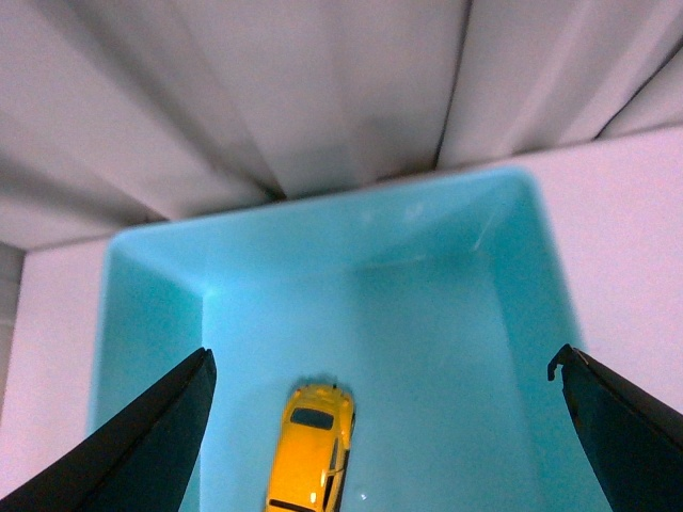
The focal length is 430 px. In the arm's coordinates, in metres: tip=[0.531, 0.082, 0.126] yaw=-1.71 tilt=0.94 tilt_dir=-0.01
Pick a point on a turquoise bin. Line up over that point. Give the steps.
Turquoise bin: at (413, 293)
Where the gripper would land: (401, 411)
Offset right in the picture: about 0.012 m
Offset up in the picture: about 0.080 m
Picture right, in the arm's axes = (cos(yaw), sin(yaw)) = (cos(-1.71), sin(-1.71)) = (-0.139, -0.990)
Picture up, in the arm's axes = (-sin(yaw), cos(yaw)) = (0.990, -0.139)
Move = offset right * picture right + offset up * picture up = 0.012 * (-0.139, -0.990) + 0.080 * (0.990, -0.139) = (0.078, -0.023) m
Target = tip + move = (0.531, 0.082) + (0.078, -0.023) = (0.609, 0.059) m
Length of the move = sqrt(0.078^2 + (-0.023)^2) = 0.081 m
Lined up before the move (within 0.02 m)? 0.081 >= 0.02, so no
